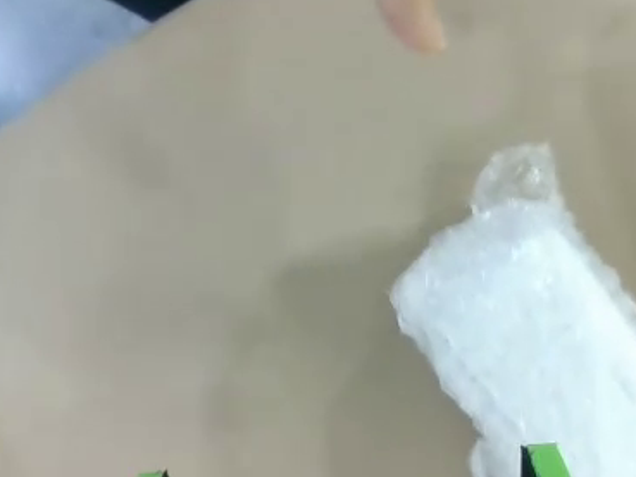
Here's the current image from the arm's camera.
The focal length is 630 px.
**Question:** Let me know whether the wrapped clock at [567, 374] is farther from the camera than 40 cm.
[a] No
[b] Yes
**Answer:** a

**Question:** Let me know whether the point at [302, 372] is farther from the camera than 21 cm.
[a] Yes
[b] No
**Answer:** a

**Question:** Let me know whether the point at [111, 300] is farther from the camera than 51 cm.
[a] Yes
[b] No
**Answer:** b

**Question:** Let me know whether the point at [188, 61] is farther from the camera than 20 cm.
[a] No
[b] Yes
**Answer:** b

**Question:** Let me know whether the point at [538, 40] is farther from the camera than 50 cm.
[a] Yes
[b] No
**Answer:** b

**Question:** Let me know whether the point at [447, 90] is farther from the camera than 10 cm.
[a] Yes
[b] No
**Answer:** a

